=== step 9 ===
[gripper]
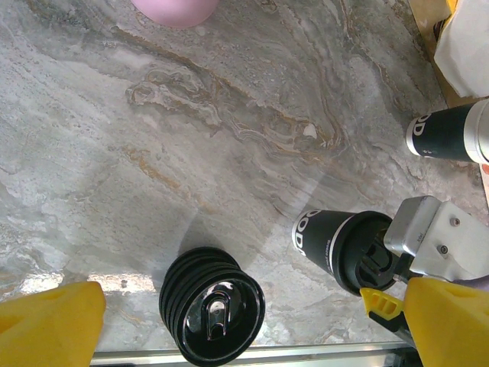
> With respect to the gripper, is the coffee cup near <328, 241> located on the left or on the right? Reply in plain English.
Relative to the end effector, the coffee cup near <328, 241> falls on the right.
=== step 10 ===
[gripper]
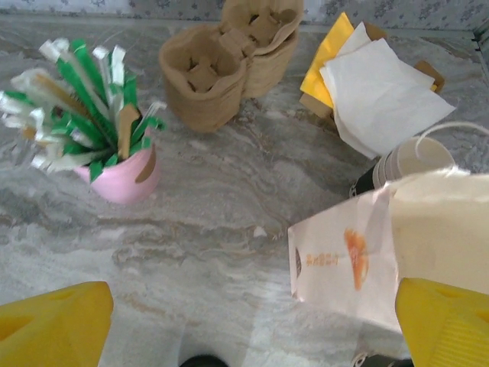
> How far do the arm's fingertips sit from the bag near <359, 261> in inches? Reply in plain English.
Straight-line range from the fingertips to the bag near <359, 261>: 8.3 inches.
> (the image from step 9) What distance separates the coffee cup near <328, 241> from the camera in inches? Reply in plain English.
From where the picture was taken, the coffee cup near <328, 241> is about 12.2 inches away.
